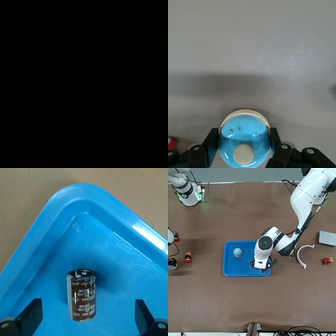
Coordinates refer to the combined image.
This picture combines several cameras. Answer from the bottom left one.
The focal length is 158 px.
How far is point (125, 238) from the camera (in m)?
0.166
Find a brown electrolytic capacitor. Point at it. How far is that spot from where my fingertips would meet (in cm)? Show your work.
Where the fingertips would meet: at (88, 307), depth ≈ 16.4 cm
Brown electrolytic capacitor: at (82, 295), depth ≈ 15.1 cm
Ahead = object depth − fingertip depth = 15.1 − 16.4 = -1.3 cm
Right of the fingertips ≈ -0.5 cm
Down from the fingertips ≈ -1.7 cm
Total distance = √(ahead² + right² + down²) = √((-1.3)² + (-0.5)² + (-1.7)²) = 2.2 cm
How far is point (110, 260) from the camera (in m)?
0.172
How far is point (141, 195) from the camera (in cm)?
16.4
